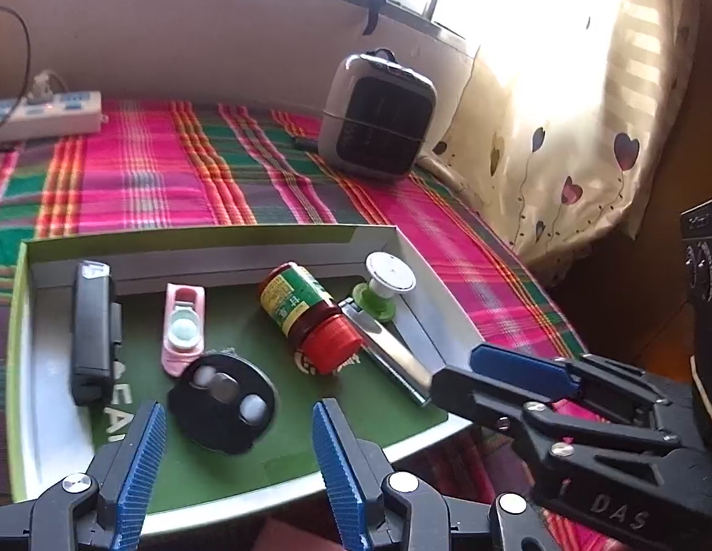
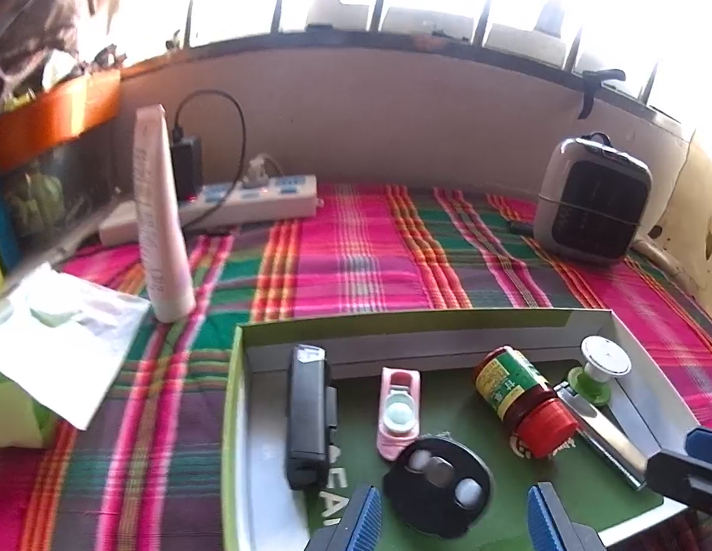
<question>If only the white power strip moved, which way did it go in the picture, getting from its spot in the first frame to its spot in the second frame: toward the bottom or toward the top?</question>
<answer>Toward the bottom.</answer>
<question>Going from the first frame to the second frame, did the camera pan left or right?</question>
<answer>Left.</answer>
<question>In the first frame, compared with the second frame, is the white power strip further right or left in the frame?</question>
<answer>Left.</answer>
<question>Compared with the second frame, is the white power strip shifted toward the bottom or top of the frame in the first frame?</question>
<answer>Top.</answer>
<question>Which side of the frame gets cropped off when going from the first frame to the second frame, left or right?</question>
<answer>Right.</answer>
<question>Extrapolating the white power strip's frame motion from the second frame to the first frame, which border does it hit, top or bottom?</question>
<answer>Top.</answer>
